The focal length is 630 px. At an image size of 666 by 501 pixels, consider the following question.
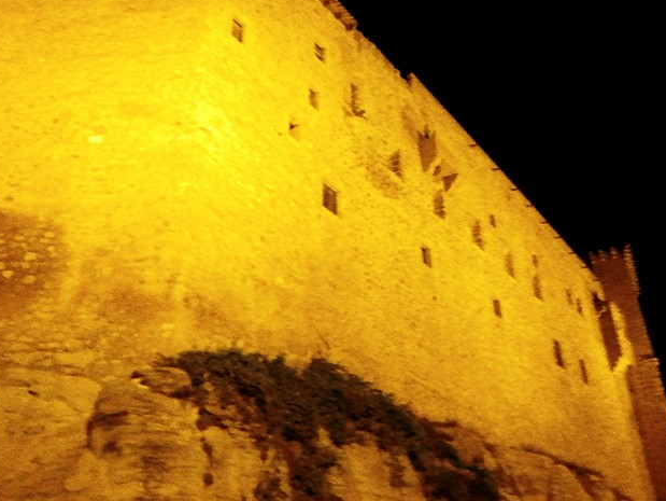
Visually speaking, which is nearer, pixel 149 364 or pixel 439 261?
pixel 149 364

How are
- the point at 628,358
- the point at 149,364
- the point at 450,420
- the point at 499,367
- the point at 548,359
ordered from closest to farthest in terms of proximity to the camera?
the point at 149,364 < the point at 450,420 < the point at 499,367 < the point at 548,359 < the point at 628,358

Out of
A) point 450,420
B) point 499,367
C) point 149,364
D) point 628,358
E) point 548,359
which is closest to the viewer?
point 149,364

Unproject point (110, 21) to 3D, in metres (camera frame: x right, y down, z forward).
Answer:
(-3.62, -3.72, 10.00)

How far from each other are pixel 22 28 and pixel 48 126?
2.22 meters

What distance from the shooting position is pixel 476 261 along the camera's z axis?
16.4m

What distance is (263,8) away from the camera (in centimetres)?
1174

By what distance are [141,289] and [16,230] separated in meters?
1.96

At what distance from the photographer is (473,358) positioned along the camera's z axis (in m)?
14.3

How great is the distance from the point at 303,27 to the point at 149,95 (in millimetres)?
4970

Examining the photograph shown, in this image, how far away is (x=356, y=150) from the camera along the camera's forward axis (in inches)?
518

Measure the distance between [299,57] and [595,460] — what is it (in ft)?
46.6

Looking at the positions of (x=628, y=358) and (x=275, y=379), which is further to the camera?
(x=628, y=358)

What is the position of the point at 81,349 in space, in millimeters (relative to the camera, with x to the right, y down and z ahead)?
(-2930, 1151, 7277)

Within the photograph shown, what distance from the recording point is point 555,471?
14.6 metres

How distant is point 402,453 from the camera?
9.86 metres

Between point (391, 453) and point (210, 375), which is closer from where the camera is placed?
point (210, 375)

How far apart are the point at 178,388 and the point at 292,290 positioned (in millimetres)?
2942

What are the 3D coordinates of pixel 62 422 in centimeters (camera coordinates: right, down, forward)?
(-286, 182, 663)

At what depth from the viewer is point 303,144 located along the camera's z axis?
11492 millimetres

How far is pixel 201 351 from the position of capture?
25.3ft

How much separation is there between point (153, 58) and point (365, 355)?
5.98 meters

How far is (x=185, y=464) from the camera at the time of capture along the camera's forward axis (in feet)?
21.8
